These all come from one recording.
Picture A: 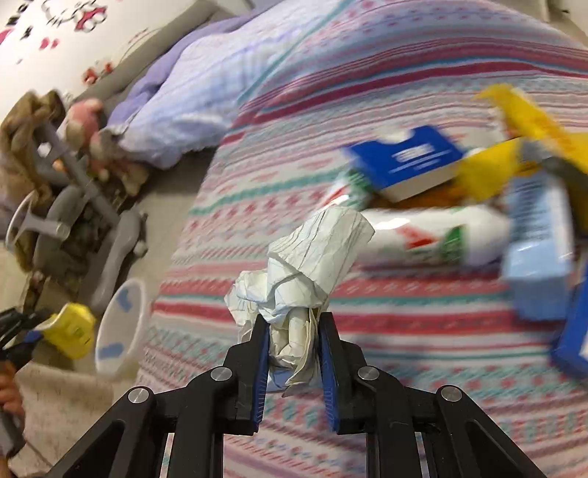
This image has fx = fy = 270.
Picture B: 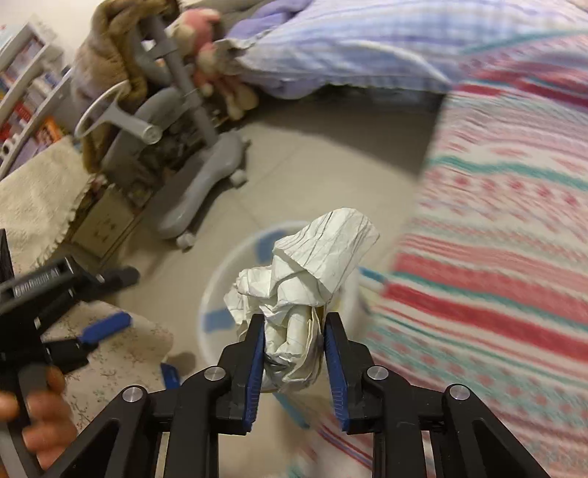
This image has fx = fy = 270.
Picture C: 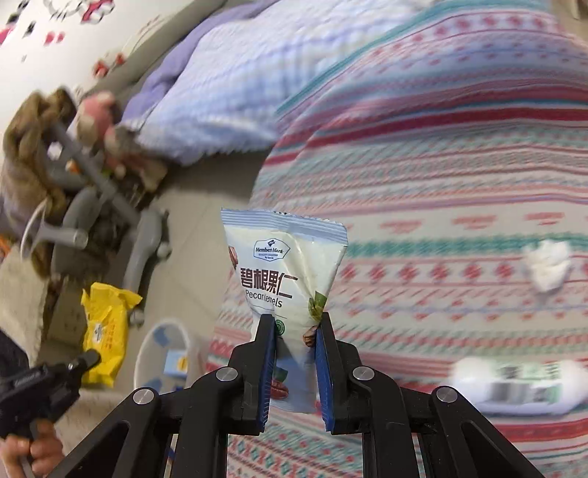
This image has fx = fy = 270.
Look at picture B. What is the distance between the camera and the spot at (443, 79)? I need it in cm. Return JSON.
{"value_cm": 36.7}

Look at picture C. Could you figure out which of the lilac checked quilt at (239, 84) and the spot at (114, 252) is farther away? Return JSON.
{"value": "spot at (114, 252)"}

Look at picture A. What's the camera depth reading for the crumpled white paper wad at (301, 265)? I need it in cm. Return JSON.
{"value_cm": 9.6}

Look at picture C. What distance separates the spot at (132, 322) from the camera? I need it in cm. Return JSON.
{"value_cm": 102.1}

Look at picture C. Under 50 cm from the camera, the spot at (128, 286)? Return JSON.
{"value": false}

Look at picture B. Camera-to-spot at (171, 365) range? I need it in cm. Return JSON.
{"value_cm": 71.9}

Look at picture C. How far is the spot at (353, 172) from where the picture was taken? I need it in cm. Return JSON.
{"value_cm": 29.2}

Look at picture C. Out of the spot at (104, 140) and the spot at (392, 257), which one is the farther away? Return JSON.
{"value": "spot at (104, 140)"}

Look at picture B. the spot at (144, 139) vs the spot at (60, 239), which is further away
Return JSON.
{"value": "spot at (144, 139)"}

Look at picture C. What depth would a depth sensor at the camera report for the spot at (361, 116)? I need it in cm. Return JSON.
{"value_cm": 27.3}

